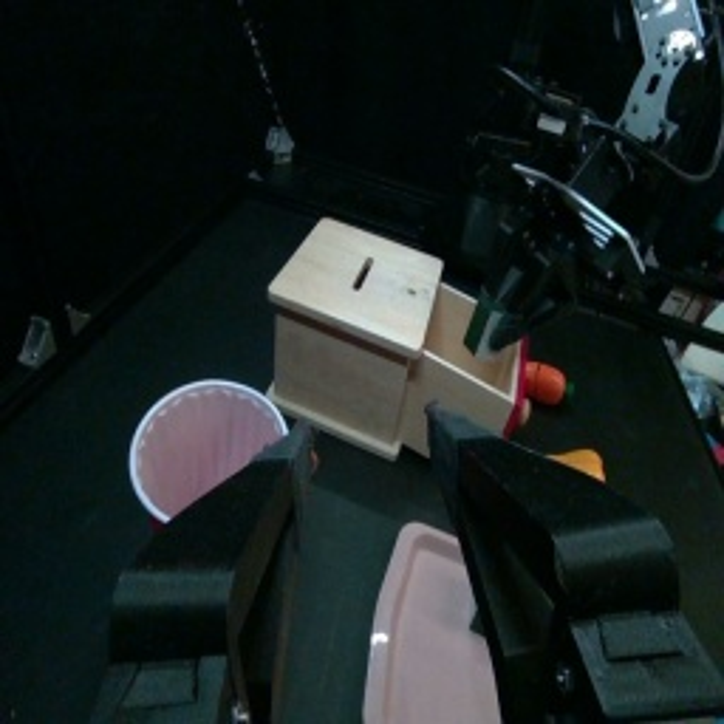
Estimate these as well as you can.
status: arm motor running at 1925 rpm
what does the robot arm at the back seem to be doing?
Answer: reaching into the open drawer
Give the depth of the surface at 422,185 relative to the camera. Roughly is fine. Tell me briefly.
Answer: The surface at 422,185 sits about 0.89 m away.
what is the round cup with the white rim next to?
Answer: it's next to the wooden box.
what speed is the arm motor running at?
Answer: 1925 rpm
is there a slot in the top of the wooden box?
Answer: yes, there's a narrow slot in its lid.
